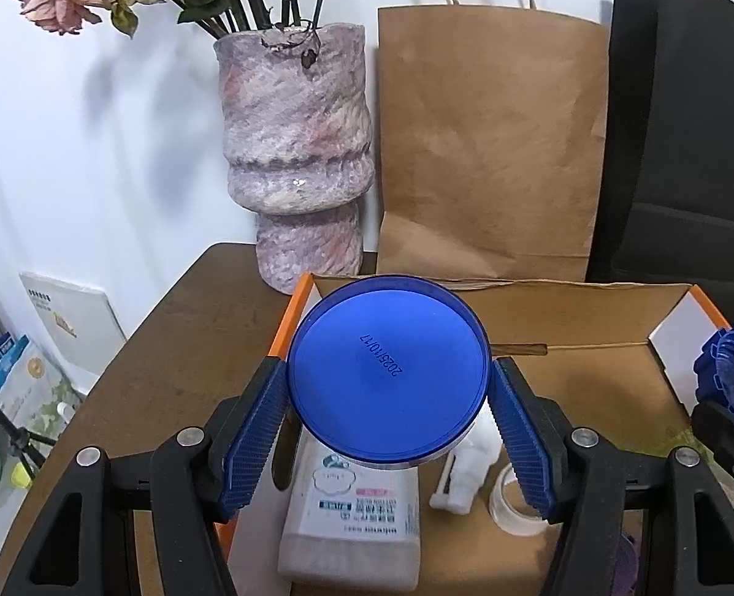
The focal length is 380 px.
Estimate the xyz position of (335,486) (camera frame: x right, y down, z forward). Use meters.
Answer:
(-0.016, 0.091, 0.165)

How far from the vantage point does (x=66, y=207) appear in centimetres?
50.1

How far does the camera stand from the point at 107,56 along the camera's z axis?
332 millimetres

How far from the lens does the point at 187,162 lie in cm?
40.9

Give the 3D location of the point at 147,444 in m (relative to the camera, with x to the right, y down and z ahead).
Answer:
(-0.157, 0.108, 0.223)

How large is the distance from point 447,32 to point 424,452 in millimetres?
296

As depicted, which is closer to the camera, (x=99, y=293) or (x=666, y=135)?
(x=666, y=135)

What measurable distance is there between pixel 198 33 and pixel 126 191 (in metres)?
0.26

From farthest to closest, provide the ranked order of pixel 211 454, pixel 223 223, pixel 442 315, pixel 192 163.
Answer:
pixel 223 223 → pixel 192 163 → pixel 442 315 → pixel 211 454

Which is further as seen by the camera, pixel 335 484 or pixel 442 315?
pixel 335 484

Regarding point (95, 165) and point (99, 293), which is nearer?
point (95, 165)

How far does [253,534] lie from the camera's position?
0.14 metres

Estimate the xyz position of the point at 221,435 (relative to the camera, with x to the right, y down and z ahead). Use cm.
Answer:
(-3.2, 3.1, 7.5)

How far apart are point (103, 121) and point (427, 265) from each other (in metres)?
0.48

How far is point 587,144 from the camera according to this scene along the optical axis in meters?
0.26

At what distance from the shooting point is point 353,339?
11.9 centimetres

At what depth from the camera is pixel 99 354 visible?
754mm

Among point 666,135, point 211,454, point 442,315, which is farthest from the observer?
point 666,135

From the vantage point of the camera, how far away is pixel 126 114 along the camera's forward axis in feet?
1.25

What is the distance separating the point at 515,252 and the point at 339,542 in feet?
0.88

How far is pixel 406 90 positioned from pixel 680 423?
35.5cm

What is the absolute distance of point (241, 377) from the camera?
10.91 inches

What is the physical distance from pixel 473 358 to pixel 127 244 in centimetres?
59.1
